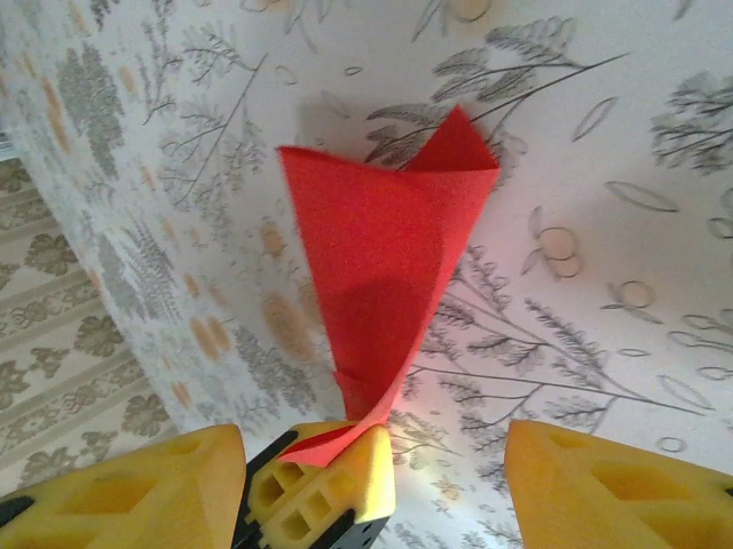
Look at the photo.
Quick one: depth of pixel (511, 46)? Roughly is fine. Answer: approx. 4 inches
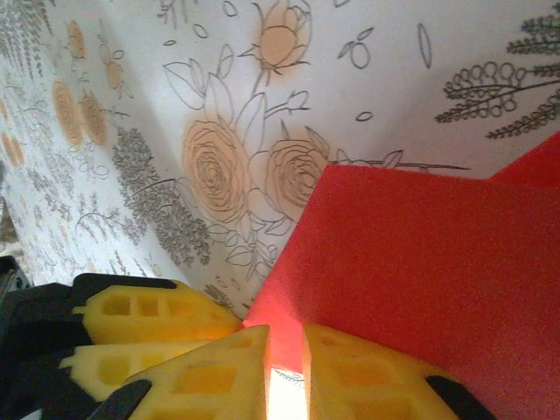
Quick one: depth of pixel (274, 100)? Roughly is fine. Answer: approx. 4 inches
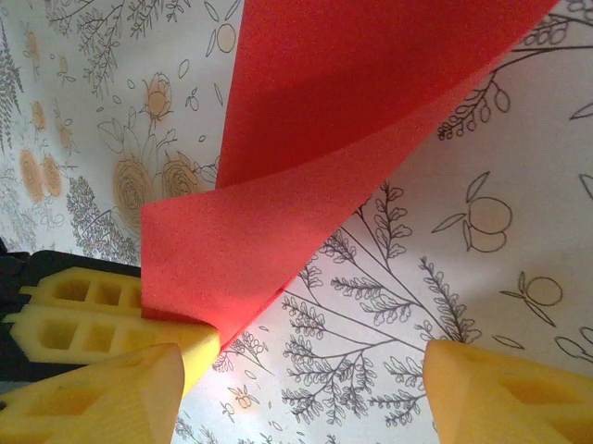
Quick one: depth of pixel (368, 276)? Roughly is fine. Answer: approx. 4 inches
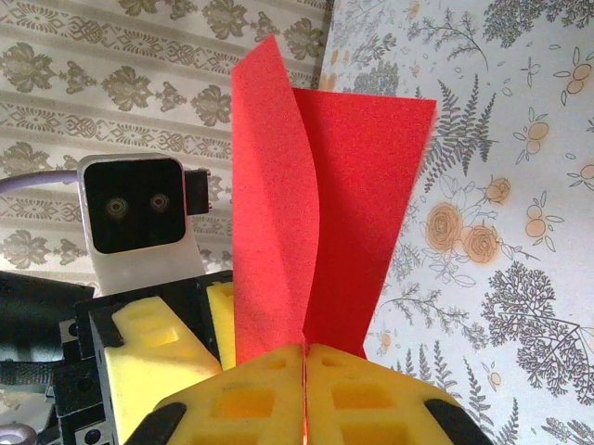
Quick one: depth of pixel (557, 147)? Roughly is fine. Answer: approx. 8 inches
